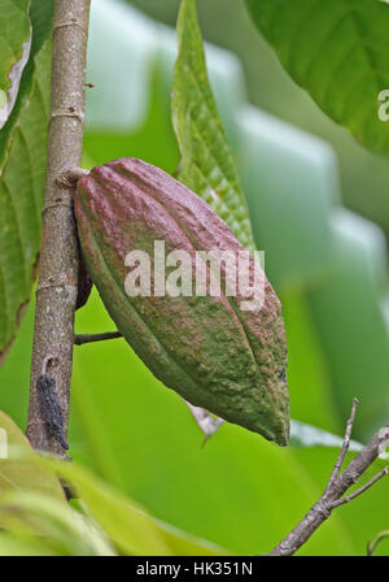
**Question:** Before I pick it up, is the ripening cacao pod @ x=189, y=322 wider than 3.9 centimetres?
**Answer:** yes

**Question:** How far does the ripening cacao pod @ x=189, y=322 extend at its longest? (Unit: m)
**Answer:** Roughly 0.177 metres.

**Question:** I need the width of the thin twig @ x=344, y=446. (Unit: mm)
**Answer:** Maybe 4 millimetres.

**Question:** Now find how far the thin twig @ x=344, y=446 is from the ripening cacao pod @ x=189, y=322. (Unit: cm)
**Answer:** About 10.2 centimetres, straight-line.

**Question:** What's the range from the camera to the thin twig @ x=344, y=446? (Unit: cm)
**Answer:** The depth is 61.8 centimetres.

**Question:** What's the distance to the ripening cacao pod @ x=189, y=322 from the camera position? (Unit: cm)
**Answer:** 61.8 centimetres, roughly.

